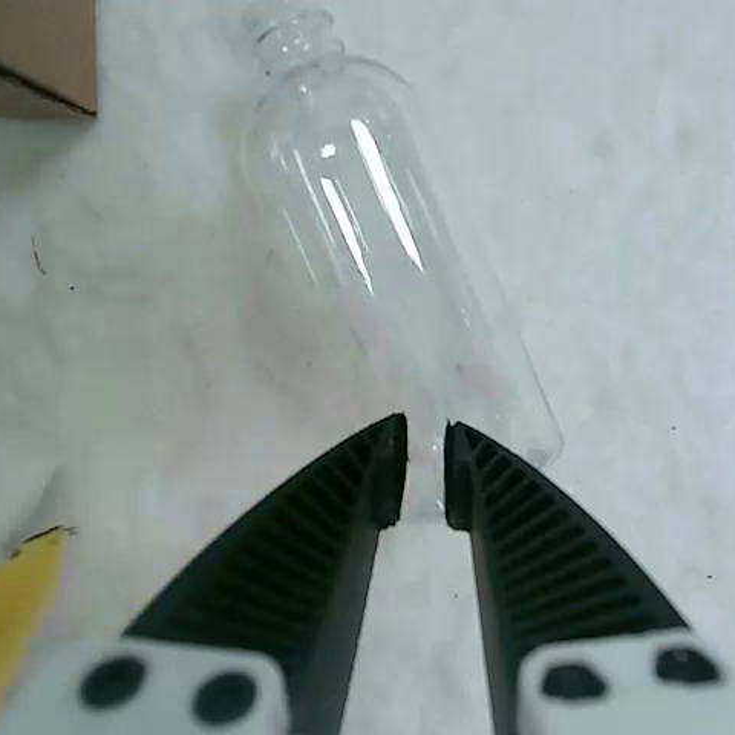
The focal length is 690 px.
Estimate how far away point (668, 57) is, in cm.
17.7
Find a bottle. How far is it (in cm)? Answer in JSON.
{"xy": [371, 222], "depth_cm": 17.9}
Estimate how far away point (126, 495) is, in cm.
18.6
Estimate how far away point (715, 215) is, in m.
0.178
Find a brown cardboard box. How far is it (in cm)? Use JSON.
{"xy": [26, 52], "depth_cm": 14.3}
